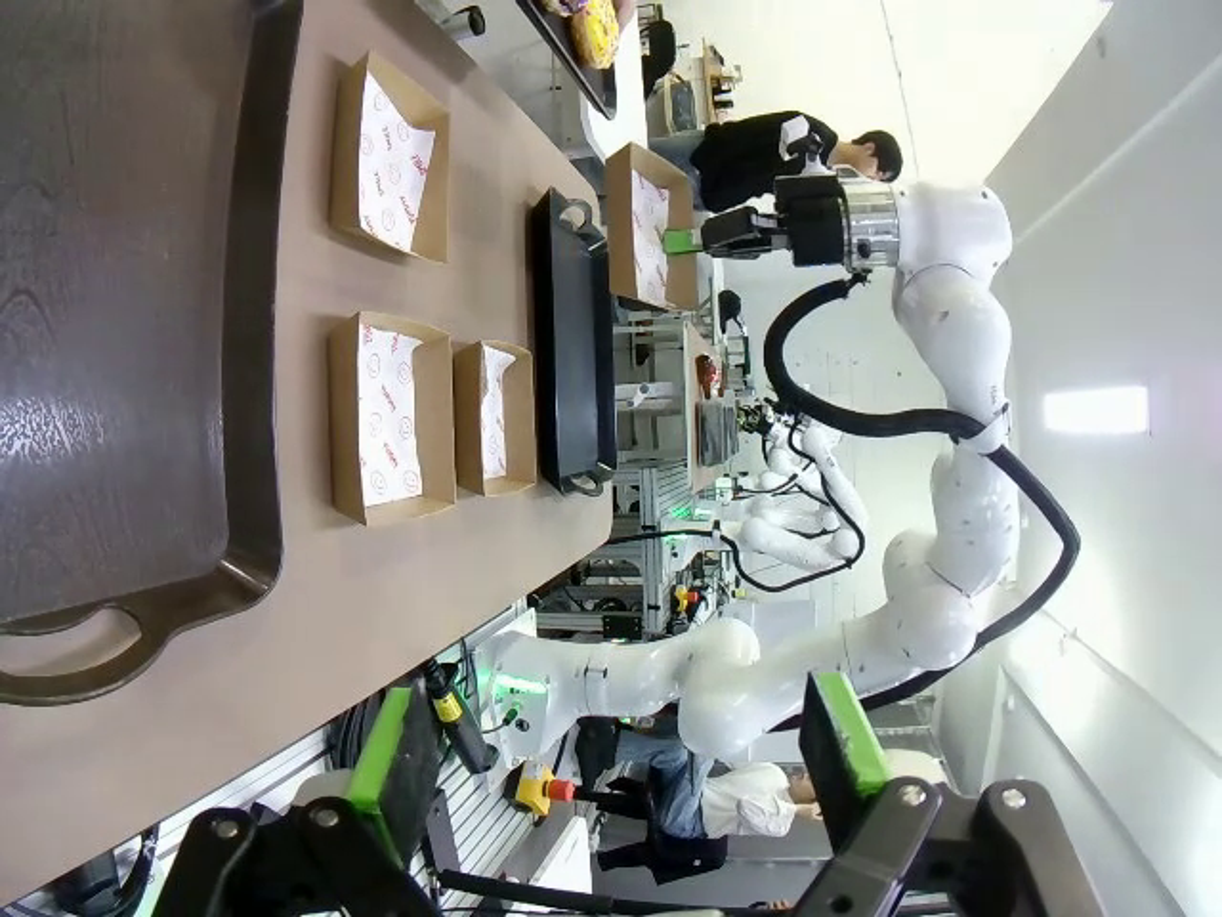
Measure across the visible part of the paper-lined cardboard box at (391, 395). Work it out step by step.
True span ≈ 15.7 cm
Edge pixels: (389, 315), (395, 521)
Apparent span = √((395 − 389)² + (521 − 315)²) = 206 px
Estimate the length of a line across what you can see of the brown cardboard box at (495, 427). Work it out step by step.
True span ≈ 15.3 cm
Edge pixels: (495, 341), (495, 493)
Apparent span = 493 − 341 = 152 px
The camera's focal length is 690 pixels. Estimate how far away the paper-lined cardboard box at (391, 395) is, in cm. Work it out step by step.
Depth = focal length × true span ÷ apparent span = 690 × 15.7 ÷ 206 = 52.6 cm
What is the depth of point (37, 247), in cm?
21.4
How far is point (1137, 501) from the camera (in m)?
2.183
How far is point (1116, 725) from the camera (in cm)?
216.9
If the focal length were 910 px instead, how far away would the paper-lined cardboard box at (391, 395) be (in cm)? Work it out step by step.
Depth = focal length × true span ÷ apparent span = 910 × 15.7 ÷ 206 = 69.4 cm
